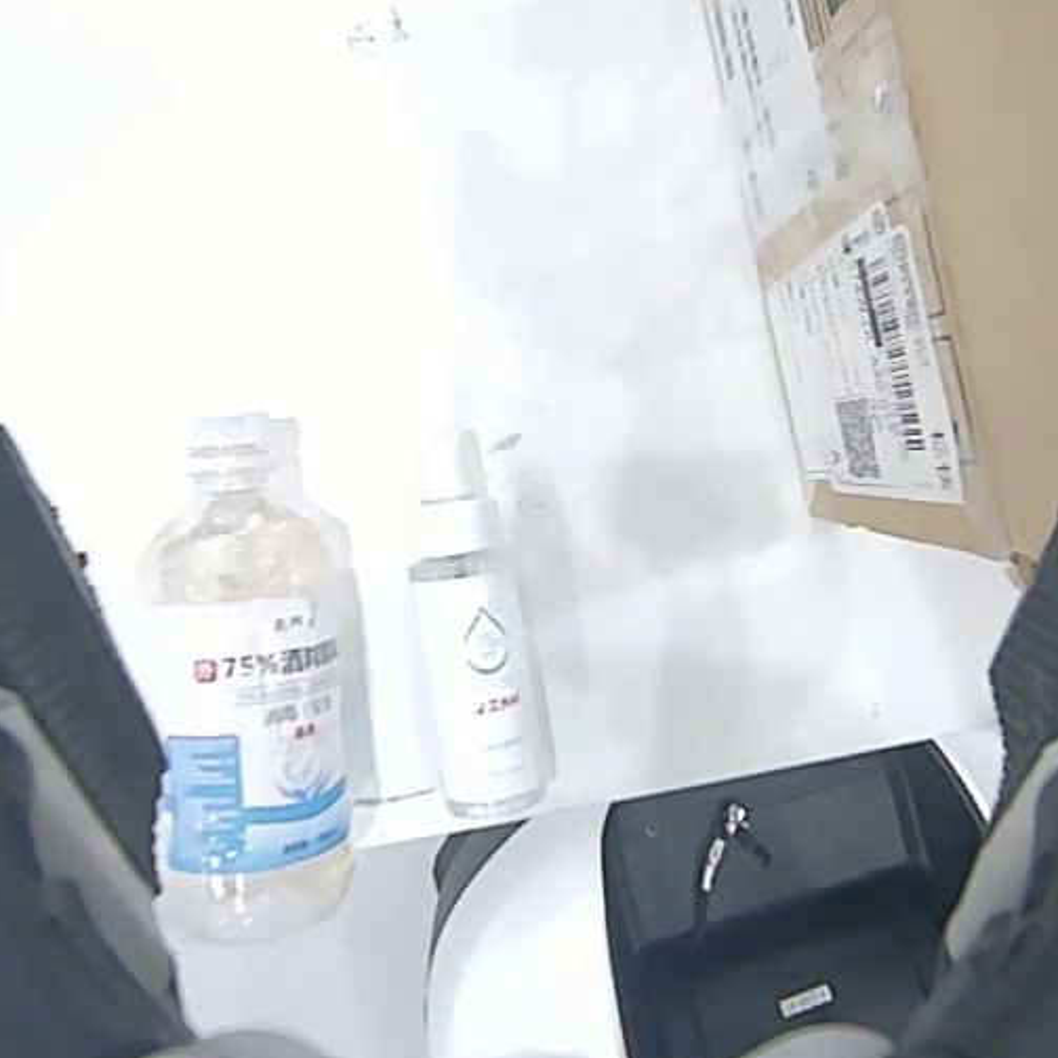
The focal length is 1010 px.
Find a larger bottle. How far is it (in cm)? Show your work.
Pixel: (238, 632)
Edge pixels: (236, 417), (246, 941)
Span in the image = √((246 - 236)² + (941 - 417)²) = 524 px
Real span ≈ 17.8 cm
Distance = focal length · real span / span in the image = 1010 · 17.8 / 524 = 34.3 cm
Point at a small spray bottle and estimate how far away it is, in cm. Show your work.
Pixel: (480, 669)
Edge pixels: (445, 433), (503, 818)
Span in the image = √((503 - 445)² + (818 - 433)²) = 389 px
Real span ≈ 14.5 cm
Distance = focal length · real span / span in the image = 1010 · 14.5 / 389 = 37.6 cm
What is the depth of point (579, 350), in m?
0.400
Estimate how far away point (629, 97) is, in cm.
39.9
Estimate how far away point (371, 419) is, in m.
0.395
